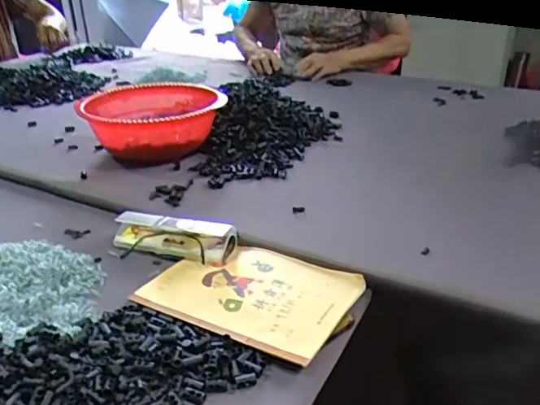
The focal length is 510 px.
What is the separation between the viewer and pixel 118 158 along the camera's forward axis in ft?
2.848

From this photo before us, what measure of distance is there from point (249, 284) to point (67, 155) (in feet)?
1.659

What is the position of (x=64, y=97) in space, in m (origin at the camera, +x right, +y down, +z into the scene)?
(-0.502, -0.257, 1.240)

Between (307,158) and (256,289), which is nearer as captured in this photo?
(256,289)

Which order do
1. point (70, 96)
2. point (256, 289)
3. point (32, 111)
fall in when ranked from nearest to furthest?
1. point (256, 289)
2. point (32, 111)
3. point (70, 96)

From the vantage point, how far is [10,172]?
2.739ft

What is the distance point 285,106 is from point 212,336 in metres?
0.580

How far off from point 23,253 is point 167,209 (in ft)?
0.632

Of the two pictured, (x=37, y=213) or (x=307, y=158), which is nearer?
(x=37, y=213)

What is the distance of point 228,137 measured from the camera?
876 mm

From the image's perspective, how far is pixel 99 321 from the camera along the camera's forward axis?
506 millimetres

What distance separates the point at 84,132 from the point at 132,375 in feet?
2.267

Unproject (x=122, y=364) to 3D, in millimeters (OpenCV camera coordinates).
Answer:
(-130, 143, 446)

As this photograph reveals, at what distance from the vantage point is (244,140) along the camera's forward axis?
87.0 centimetres

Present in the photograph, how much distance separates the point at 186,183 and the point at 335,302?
34.4cm

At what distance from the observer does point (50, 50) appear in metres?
1.644

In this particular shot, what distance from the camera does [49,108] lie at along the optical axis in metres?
1.172

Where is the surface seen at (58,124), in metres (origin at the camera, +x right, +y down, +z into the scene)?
(-0.442, -0.162, 1.058)

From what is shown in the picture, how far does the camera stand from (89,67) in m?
1.558

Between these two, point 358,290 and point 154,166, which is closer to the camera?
point 358,290

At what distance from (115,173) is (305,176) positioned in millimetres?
316

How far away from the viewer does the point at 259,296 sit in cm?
53.1

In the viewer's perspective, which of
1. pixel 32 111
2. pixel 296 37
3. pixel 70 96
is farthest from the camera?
pixel 296 37
